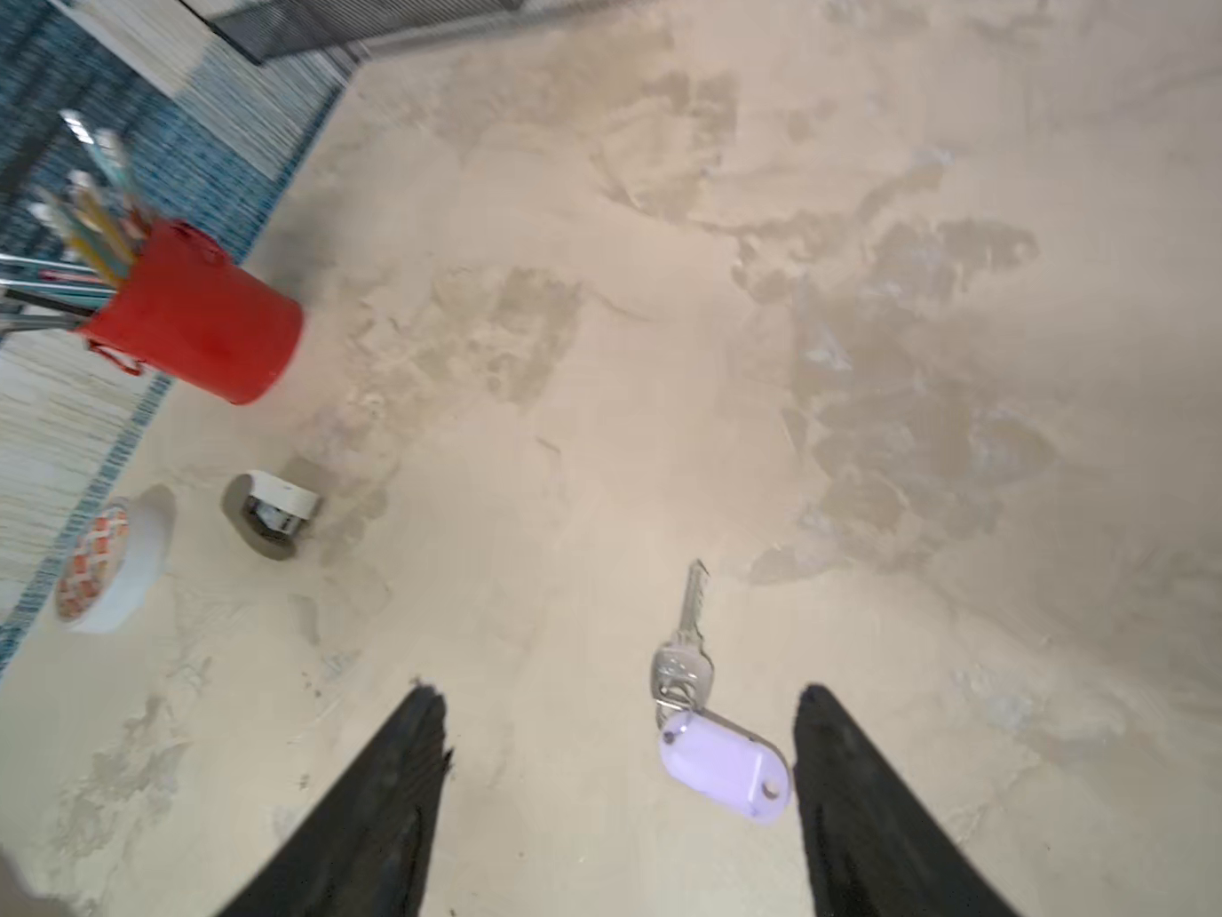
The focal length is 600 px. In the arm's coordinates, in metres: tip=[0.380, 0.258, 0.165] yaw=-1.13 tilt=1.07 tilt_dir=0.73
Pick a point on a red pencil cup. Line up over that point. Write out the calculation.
Red pencil cup: pixel (193, 320)
Spot straight below the gripper: (815, 760)
Error right in the picture ≈ -0.367 m
Error up in the picture ≈ 0.244 m
Picture right, in the arm's axes = (cos(yaw), sin(yaw)) = (cos(-1.13), sin(-1.13)) = (0.427, -0.904)
Picture up, in the arm's axes = (-sin(yaw), cos(yaw)) = (0.904, 0.427)
Move = error right · picture right + error up · picture up = -0.367 · (0.427, -0.904) + 0.244 · (0.904, 0.427) = (0.064, 0.436) m
Target = tip + move = (0.380, 0.258) + (0.064, 0.436) = (0.444, 0.694) m
Distance to move = √(0.064² + 0.436²) = 0.441 m
Lined up before moving (within 0.02 m)? 0.441 ≥ 0.02, so no
